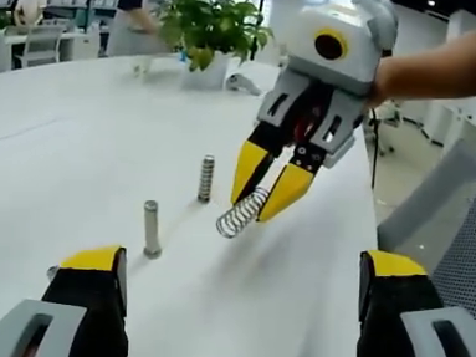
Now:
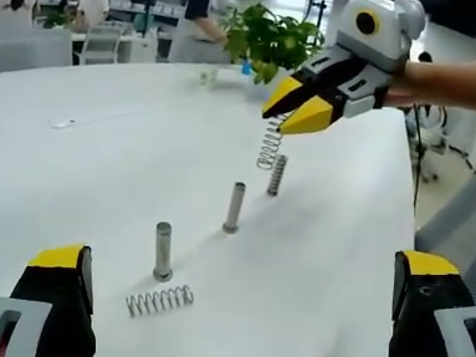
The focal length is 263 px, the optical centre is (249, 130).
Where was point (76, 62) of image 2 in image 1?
[18, 66]
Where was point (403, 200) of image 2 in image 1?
[361, 189]
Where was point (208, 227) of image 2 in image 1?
[128, 251]
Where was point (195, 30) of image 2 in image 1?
[131, 21]
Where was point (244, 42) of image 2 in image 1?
[178, 29]
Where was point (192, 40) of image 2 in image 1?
[128, 31]
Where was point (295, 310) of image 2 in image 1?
[235, 348]
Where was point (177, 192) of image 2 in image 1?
[95, 209]
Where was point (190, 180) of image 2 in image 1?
[111, 193]
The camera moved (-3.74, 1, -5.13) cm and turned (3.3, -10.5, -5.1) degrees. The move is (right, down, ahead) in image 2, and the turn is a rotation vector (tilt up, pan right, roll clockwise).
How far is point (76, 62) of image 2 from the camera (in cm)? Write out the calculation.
In image 1: (18, 66)
Lens distortion: too large to triangulate
Depth ≈ 237.3 cm
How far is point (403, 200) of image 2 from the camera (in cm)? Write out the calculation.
In image 1: (361, 189)
Lens distortion: too large to triangulate
Depth ≈ 39.9 cm
